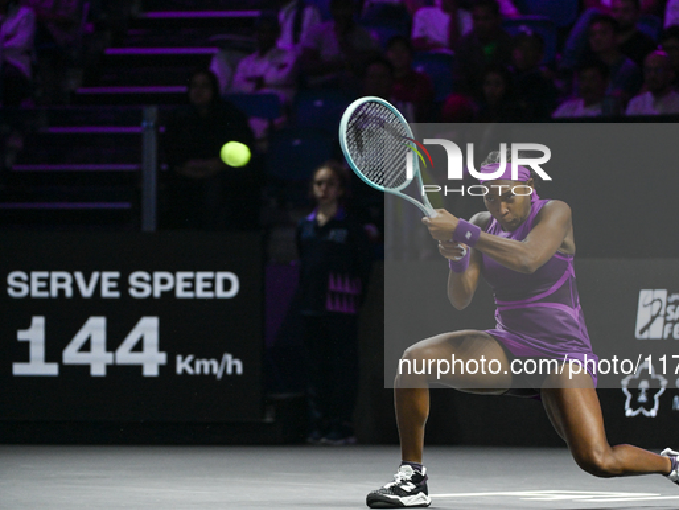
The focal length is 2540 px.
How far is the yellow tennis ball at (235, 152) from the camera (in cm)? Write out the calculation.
Edges: (219, 154), (251, 154)
Physical size ≈ 22.2 cm
Apparent size = 251 - 219 = 32 px
Depth = focal length * physical size / apparent size = 2540 * 22.2 / 32 = 1762.1 cm
